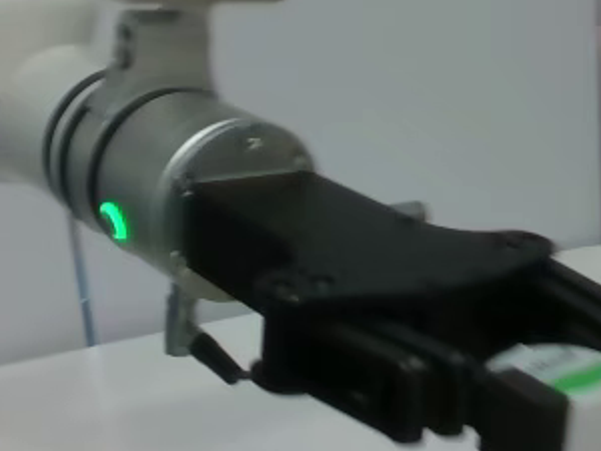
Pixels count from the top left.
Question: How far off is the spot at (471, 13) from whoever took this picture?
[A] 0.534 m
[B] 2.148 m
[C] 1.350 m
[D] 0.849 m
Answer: D

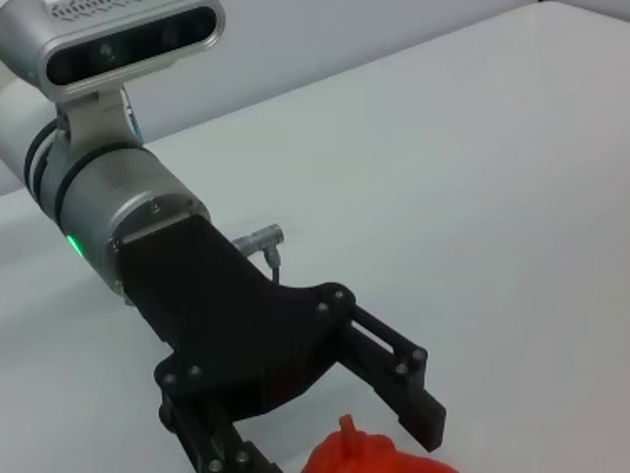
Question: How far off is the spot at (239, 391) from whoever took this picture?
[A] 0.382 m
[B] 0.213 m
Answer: A

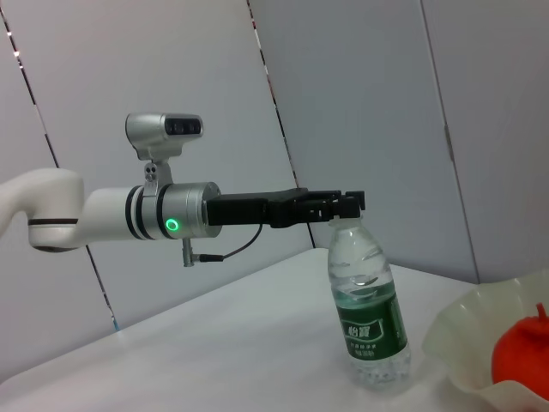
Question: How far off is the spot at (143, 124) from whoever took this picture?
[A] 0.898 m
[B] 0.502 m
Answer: B

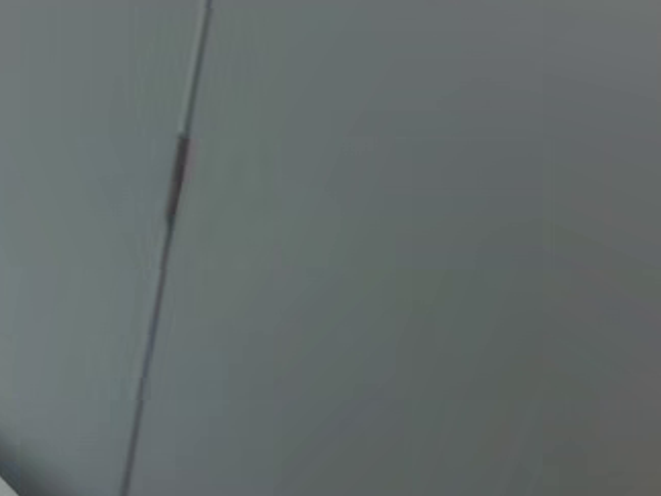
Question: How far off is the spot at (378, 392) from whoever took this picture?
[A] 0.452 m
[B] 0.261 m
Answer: A

